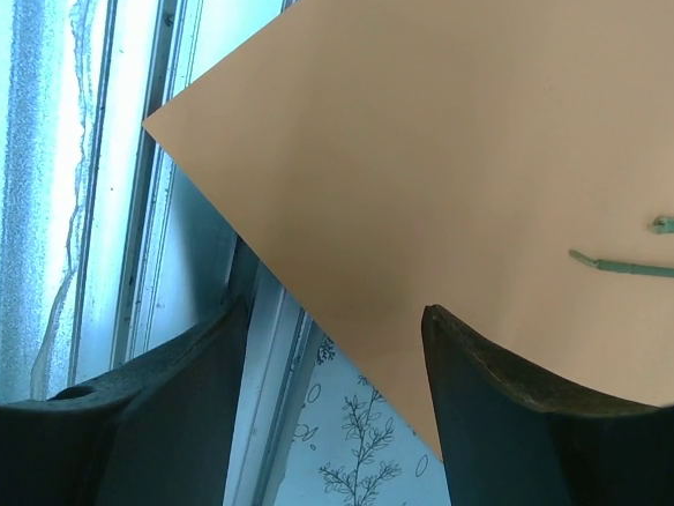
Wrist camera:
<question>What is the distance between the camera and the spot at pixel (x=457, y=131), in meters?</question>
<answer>Around 0.143 m.</answer>
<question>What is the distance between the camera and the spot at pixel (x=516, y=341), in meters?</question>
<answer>Around 0.177 m.</answer>
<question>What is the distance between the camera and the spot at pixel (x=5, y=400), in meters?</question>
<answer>Around 0.138 m.</answer>
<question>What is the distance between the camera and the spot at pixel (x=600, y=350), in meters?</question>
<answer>Around 0.191 m.</answer>
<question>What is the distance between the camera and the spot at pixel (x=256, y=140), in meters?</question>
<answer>Around 0.130 m.</answer>
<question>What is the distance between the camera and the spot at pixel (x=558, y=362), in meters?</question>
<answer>Around 0.187 m.</answer>
